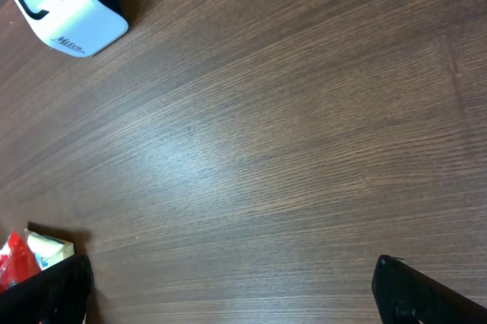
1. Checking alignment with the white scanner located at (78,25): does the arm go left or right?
left
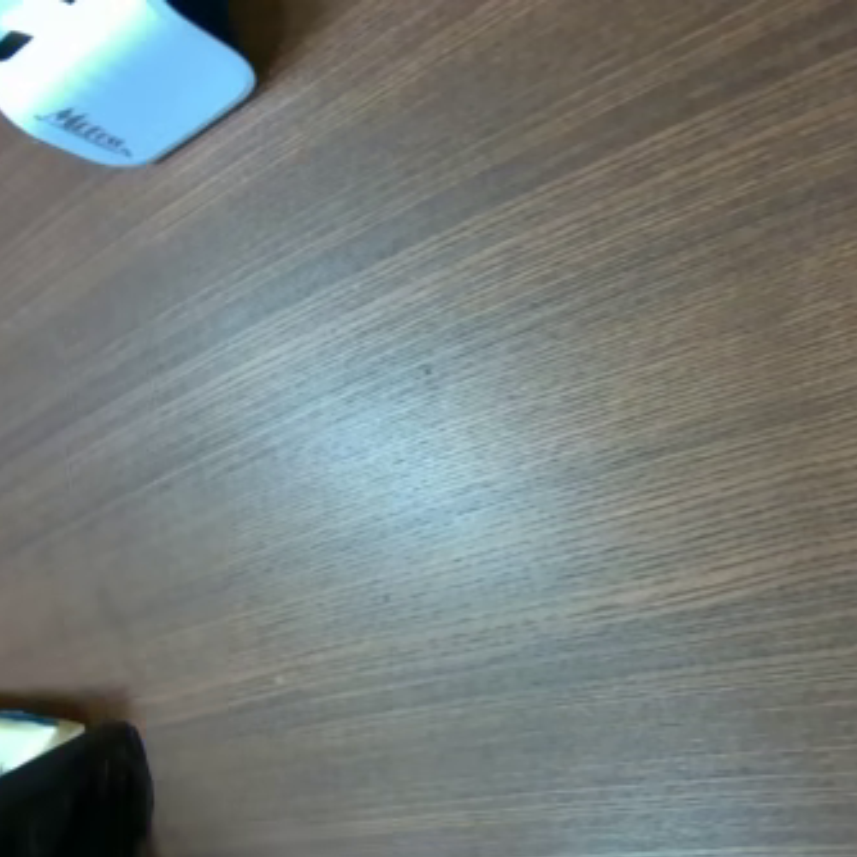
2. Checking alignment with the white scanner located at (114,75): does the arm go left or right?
left
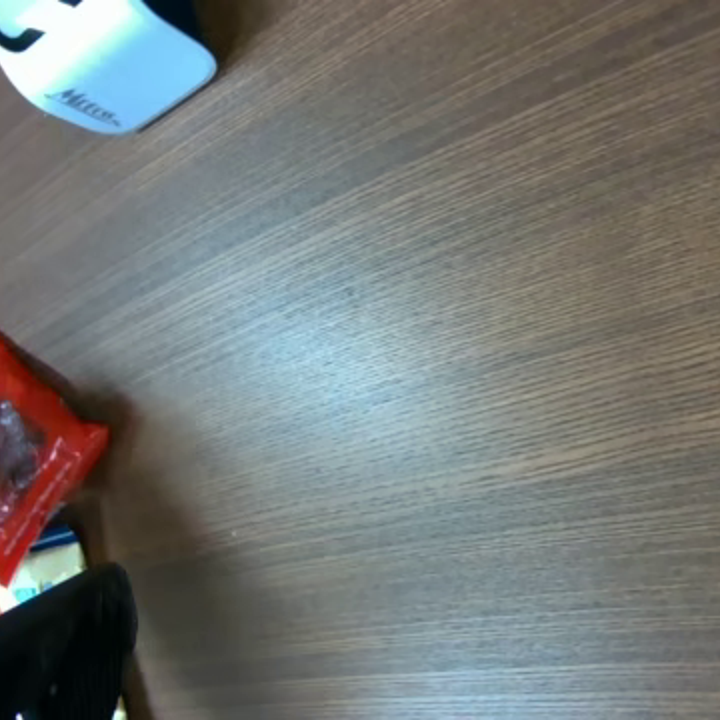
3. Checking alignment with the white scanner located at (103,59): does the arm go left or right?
left
